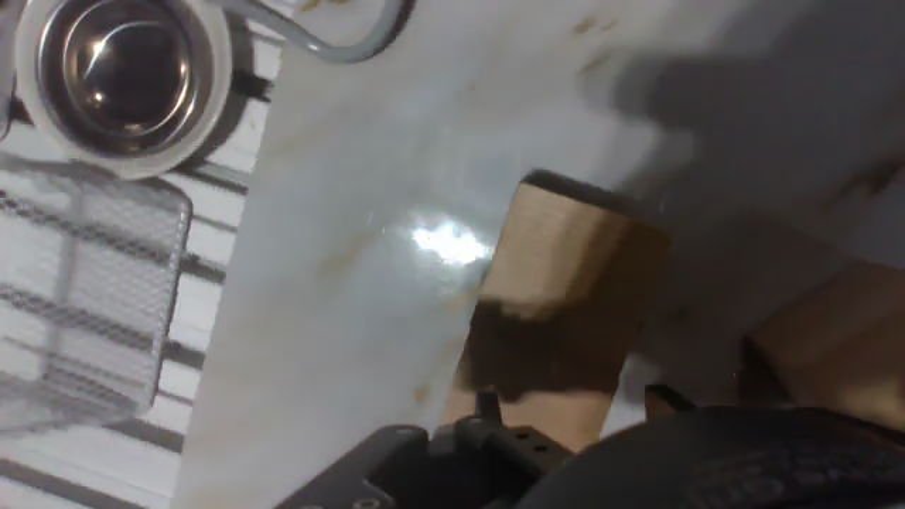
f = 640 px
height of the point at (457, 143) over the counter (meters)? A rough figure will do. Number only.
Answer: 0.00
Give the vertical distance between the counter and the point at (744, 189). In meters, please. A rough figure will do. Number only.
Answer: 0.00
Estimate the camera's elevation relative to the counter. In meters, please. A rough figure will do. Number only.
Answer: 0.30
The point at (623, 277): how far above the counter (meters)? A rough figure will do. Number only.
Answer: 0.06
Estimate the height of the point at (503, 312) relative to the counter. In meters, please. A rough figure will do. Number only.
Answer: 0.06
